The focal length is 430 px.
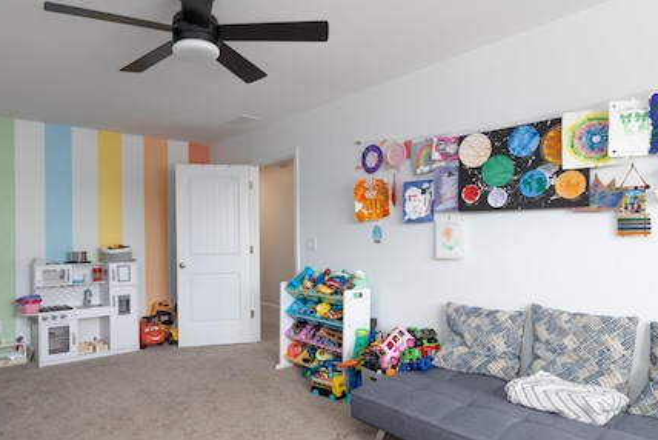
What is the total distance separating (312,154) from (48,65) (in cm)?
223

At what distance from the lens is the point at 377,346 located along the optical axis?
2958mm

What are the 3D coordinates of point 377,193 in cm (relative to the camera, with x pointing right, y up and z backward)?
(38, 20, -355)

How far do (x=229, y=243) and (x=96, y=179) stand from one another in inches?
66.3

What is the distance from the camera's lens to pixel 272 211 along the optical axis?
24.2 feet

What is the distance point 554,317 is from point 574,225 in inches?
21.0

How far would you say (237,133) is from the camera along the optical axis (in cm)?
523

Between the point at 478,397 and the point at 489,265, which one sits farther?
the point at 489,265

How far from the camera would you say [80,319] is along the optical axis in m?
4.31

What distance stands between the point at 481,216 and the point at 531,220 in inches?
12.5

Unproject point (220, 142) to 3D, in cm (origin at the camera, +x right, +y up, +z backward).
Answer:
(-142, 99, -564)

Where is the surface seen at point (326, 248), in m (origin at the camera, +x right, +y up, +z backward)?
(-0.03, -0.28, -4.09)

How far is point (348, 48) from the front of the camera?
2967 mm

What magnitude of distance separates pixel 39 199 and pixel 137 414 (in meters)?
2.81

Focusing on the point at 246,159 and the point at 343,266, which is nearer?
the point at 343,266

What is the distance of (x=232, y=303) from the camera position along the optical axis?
4.79m

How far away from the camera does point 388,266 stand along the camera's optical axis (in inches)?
138

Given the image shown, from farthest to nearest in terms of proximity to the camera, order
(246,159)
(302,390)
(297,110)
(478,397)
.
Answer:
1. (246,159)
2. (297,110)
3. (302,390)
4. (478,397)

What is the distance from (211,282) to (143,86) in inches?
84.7

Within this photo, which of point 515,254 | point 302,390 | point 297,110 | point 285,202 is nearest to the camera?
point 515,254

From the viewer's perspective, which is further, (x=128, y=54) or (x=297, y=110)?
(x=297, y=110)

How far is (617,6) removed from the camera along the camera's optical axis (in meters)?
2.44

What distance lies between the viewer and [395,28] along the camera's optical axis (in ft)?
8.93
